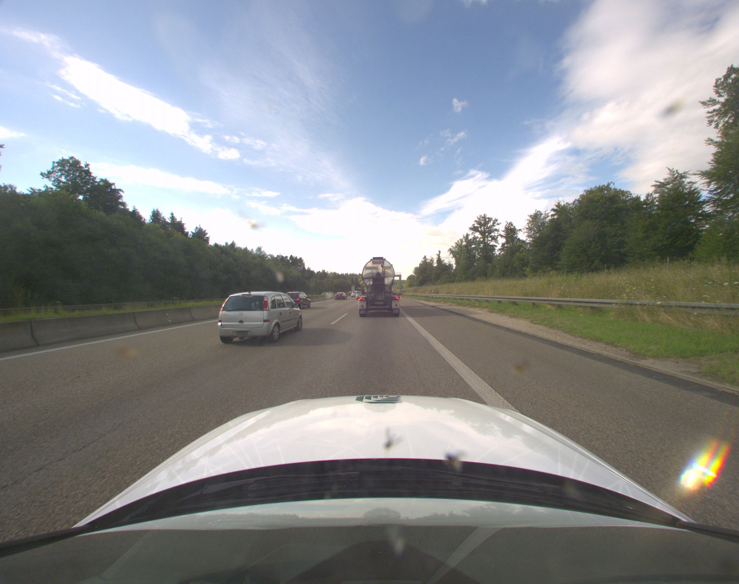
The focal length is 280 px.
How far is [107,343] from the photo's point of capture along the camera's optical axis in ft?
29.0

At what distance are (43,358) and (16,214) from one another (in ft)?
103

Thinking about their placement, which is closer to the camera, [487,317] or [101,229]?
[487,317]

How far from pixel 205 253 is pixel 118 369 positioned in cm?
5555

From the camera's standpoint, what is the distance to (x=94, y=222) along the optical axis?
111 ft

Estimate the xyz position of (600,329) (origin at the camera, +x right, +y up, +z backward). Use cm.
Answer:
(665, -113, -813)

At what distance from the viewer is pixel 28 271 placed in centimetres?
2472

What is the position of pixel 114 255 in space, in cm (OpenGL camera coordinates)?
(-3068, 403, -3258)

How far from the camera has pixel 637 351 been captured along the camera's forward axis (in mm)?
5958

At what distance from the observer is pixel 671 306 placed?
8.12 metres

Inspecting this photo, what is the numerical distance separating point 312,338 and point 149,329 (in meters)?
8.74

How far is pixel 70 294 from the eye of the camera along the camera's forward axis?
93.1 feet

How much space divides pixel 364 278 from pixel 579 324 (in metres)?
10.6

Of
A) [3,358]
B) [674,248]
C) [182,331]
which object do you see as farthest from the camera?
[674,248]

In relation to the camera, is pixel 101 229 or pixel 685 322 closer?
pixel 685 322

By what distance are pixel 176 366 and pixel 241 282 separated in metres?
64.0

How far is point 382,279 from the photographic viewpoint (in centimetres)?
1657

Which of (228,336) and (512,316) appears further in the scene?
(512,316)

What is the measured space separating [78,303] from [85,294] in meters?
1.06

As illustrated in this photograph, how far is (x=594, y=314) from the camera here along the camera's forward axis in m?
10.6

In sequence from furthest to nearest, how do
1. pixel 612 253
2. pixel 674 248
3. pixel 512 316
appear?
pixel 612 253, pixel 674 248, pixel 512 316

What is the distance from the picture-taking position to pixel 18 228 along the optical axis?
23.2 m

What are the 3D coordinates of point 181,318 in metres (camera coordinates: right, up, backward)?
(-10.36, -1.50, -14.83)
